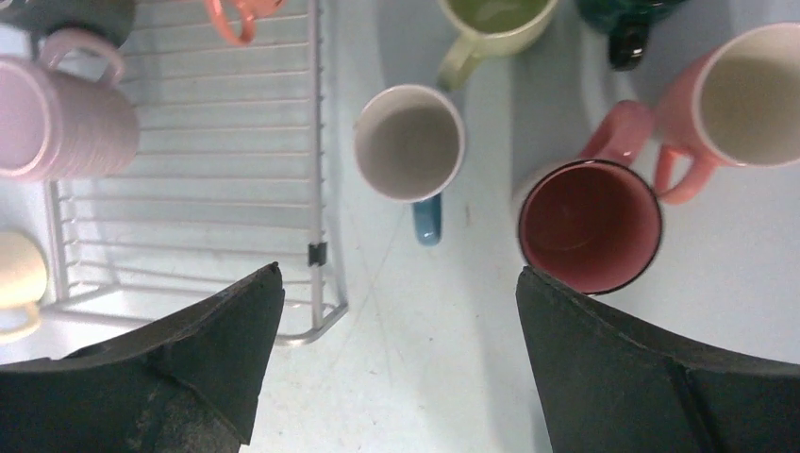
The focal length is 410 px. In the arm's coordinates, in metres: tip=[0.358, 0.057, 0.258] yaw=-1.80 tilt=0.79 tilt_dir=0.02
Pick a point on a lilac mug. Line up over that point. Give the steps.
Lilac mug: pixel (68, 117)
Going straight down, the gripper lands at: (462, 209)
Gap right in the picture ~ -0.309 m
Gap up in the picture ~ 0.079 m
Picture right, in the arm's axes = (cos(yaw), sin(yaw)) = (cos(-1.80), sin(-1.80)) = (-0.227, -0.974)
Picture up, in the arm's axes = (-sin(yaw), cos(yaw)) = (0.974, -0.227)
Move = gap right * picture right + gap up * picture up = -0.309 * (-0.227, -0.974) + 0.079 * (0.974, -0.227) = (0.147, 0.283) m
Target = tip + move = (0.358, 0.057) + (0.147, 0.283) = (0.505, 0.340) m
Length of the move = sqrt(0.147**2 + 0.283**2) = 0.319 m
Lined up before moving (within 0.02 m)? 0.319 >= 0.02, so no
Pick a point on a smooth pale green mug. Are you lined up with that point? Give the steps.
Smooth pale green mug: pixel (501, 25)
Going straight down, the gripper lands at: (462, 209)
Gap right in the picture ~ 0.032 m
Gap up in the picture ~ 0.142 m
Picture right, in the arm's axes = (cos(yaw), sin(yaw)) = (cos(-1.80), sin(-1.80)) = (-0.227, -0.974)
Picture up, in the arm's axes = (-sin(yaw), cos(yaw)) = (0.974, -0.227)
Move = gap right * picture right + gap up * picture up = 0.032 * (-0.227, -0.974) + 0.142 * (0.974, -0.227) = (0.131, -0.063) m
Target = tip + move = (0.358, 0.057) + (0.131, -0.063) = (0.489, -0.006) m
Length of the move = sqrt(0.131**2 + (-0.063)**2) = 0.145 m
Lined up (within 0.02 m)? 0.145 >= 0.02, so no
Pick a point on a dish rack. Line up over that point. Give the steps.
Dish rack: pixel (165, 228)
Going straight down, the gripper lands at: (462, 209)
Gap right in the picture ~ -0.338 m
Gap up in the picture ~ -0.031 m
Picture right, in the arm's axes = (cos(yaw), sin(yaw)) = (cos(-1.80), sin(-1.80)) = (-0.227, -0.974)
Picture up, in the arm's axes = (-sin(yaw), cos(yaw)) = (0.974, -0.227)
Move = gap right * picture right + gap up * picture up = -0.338 * (-0.227, -0.974) + (-0.031) * (0.974, -0.227) = (0.047, 0.336) m
Target = tip + move = (0.358, 0.057) + (0.047, 0.336) = (0.405, 0.393) m
Length of the move = sqrt(0.047**2 + 0.336**2) = 0.339 m
Lined up before moving (within 0.02 m)? 0.339 >= 0.02, so no
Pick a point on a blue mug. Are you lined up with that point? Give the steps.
Blue mug: pixel (409, 125)
Going straight down, the gripper lands at: (462, 209)
Gap right in the picture ~ -0.044 m
Gap up in the picture ~ 0.076 m
Picture right, in the arm's axes = (cos(yaw), sin(yaw)) = (cos(-1.80), sin(-1.80)) = (-0.227, -0.974)
Picture up, in the arm's axes = (-sin(yaw), cos(yaw)) = (0.974, -0.227)
Move = gap right * picture right + gap up * picture up = -0.044 * (-0.227, -0.974) + 0.076 * (0.974, -0.227) = (0.084, 0.026) m
Target = tip + move = (0.358, 0.057) + (0.084, 0.026) = (0.442, 0.083) m
Length of the move = sqrt(0.084**2 + 0.026**2) = 0.088 m
Lined up (within 0.02 m)? 0.088 >= 0.02, so no
